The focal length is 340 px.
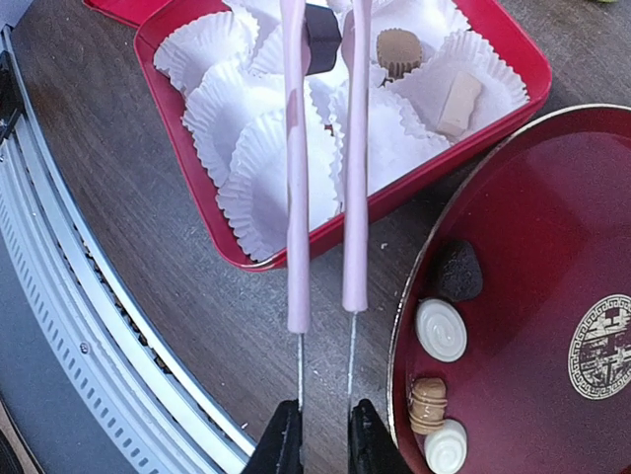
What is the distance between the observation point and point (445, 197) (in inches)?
7.18

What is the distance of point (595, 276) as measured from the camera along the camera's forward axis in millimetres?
156

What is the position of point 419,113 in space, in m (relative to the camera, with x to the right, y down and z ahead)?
(0.056, -0.069, 0.176)

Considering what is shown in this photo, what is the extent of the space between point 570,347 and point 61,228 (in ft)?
1.339

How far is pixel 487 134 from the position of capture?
5.06 inches

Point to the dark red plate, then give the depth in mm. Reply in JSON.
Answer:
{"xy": [533, 248], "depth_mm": 167}

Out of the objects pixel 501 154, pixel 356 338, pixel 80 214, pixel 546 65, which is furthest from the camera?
pixel 80 214

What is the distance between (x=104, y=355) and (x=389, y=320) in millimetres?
227

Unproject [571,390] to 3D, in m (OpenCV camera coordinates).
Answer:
(0.158, 0.098, 0.154)

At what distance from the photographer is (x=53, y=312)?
240mm

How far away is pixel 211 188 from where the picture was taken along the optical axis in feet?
0.585

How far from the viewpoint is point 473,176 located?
0.154m

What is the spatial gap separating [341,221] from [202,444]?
199 mm

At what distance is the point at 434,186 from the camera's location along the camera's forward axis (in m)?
0.184

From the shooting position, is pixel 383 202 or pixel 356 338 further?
pixel 356 338

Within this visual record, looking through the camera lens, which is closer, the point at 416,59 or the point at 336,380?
the point at 416,59

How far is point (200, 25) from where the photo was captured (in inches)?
7.68

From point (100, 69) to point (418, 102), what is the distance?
293 mm
